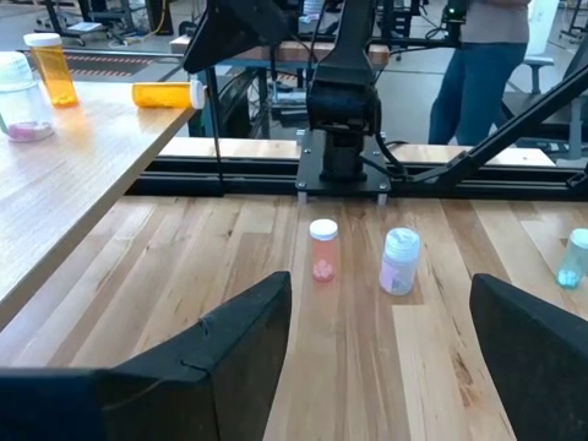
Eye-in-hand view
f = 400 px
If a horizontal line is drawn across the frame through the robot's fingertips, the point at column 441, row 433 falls below it.
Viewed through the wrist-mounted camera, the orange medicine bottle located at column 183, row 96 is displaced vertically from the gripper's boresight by 4.0 cm up.
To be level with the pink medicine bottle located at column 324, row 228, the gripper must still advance 25.6 cm.
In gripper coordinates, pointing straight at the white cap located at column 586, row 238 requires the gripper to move down.
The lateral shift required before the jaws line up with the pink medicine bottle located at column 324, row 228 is 3.9 cm left.
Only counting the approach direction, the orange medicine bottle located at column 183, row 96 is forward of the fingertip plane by 32.4 cm.
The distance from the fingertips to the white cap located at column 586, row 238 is 34.9 cm.
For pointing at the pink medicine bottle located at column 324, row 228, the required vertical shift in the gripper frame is down.
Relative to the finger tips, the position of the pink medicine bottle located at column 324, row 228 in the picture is higher.
